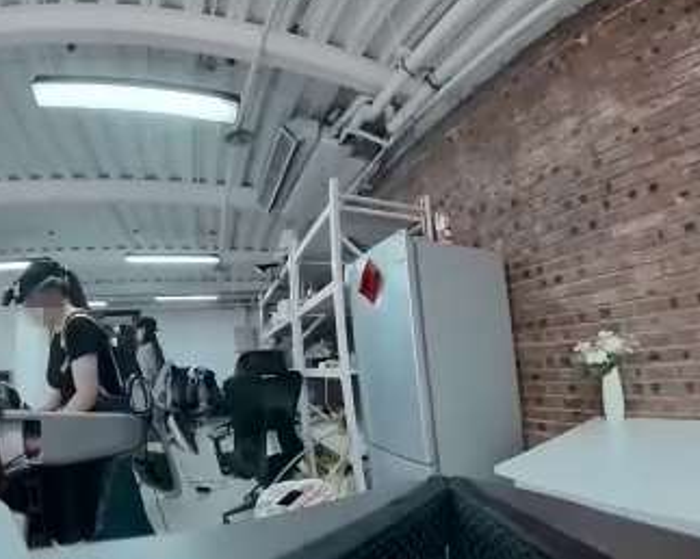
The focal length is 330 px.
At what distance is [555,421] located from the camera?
1121 mm

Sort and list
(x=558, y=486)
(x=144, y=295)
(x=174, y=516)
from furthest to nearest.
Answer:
1. (x=144, y=295)
2. (x=174, y=516)
3. (x=558, y=486)

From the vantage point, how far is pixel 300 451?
210.2 cm

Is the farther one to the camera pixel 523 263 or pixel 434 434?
pixel 523 263

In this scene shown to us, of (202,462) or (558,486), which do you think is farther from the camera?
(202,462)

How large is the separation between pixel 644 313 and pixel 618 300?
11.2cm

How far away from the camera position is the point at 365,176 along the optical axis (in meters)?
2.662

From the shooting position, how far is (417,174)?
2231 mm

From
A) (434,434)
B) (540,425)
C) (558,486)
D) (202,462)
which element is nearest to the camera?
(558,486)

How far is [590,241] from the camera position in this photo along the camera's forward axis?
1041 millimetres

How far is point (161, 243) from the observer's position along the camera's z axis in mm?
4888

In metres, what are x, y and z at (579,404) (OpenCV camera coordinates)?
(0.897, 0.495, 1.024)

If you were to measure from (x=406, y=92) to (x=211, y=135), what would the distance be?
1731 mm

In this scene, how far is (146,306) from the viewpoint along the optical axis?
201.13 inches

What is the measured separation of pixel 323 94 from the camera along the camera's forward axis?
7.664ft

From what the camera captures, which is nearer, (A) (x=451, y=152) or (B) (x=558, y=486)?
(B) (x=558, y=486)

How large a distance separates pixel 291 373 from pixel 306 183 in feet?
5.272

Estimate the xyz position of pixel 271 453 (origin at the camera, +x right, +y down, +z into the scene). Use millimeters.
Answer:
(-547, 1093, 1986)

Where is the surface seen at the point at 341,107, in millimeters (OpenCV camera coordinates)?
(-113, -1316, 2462)

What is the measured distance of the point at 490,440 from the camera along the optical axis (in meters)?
1.130

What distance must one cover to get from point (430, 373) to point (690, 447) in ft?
2.781

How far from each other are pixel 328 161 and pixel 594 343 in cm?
226.9

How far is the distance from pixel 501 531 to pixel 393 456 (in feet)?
4.268
